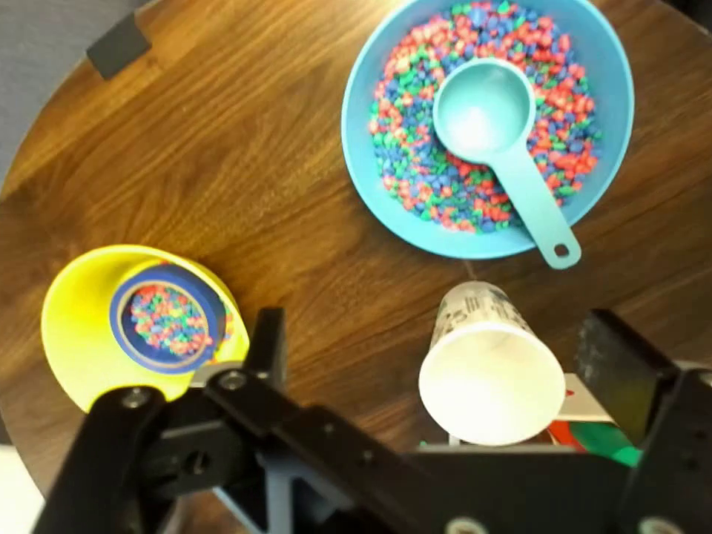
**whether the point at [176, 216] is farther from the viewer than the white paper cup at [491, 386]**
yes

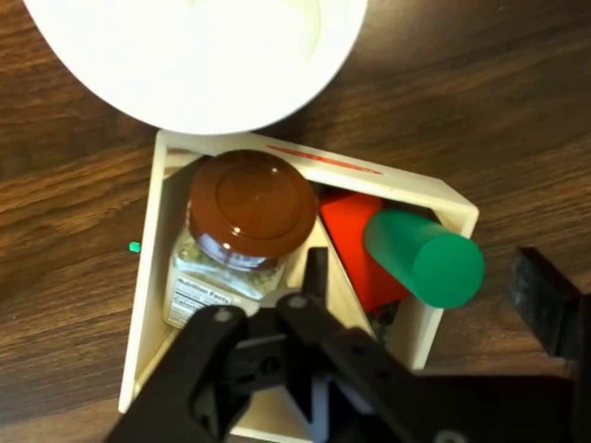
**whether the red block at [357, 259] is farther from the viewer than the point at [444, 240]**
yes

